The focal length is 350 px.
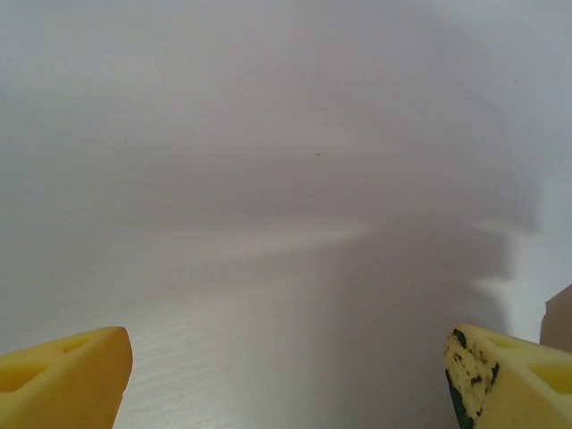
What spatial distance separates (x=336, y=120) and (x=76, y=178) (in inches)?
5.49

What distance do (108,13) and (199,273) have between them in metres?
0.116

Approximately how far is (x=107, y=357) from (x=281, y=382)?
0.323 feet

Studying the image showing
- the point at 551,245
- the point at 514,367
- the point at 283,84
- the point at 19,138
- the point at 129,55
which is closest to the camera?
the point at 514,367

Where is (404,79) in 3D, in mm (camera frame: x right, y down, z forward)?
(87, -96, 248)

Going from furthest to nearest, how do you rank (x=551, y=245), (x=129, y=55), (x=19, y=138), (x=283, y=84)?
(x=551, y=245)
(x=283, y=84)
(x=129, y=55)
(x=19, y=138)

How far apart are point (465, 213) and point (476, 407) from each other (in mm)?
210

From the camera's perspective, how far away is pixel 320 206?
0.625ft

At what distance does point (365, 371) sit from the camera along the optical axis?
190mm

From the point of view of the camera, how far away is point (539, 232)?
32.2 cm

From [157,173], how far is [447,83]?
0.242 m

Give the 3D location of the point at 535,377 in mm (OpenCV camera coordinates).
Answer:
(49, 31, 67)

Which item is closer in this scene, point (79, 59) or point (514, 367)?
point (514, 367)

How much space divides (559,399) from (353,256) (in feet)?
0.451

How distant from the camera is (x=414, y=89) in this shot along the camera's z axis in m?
0.252

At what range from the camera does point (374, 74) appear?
0.758ft

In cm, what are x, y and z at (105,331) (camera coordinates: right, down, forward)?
(-4.4, 2.9, 8.7)

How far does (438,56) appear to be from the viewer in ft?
0.907

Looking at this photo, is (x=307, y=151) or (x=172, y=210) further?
(x=307, y=151)

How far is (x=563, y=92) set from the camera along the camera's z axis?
0.406 meters

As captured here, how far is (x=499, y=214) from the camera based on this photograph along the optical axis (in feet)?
0.948

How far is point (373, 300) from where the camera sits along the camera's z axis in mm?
200

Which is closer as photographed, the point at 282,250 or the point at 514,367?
the point at 514,367
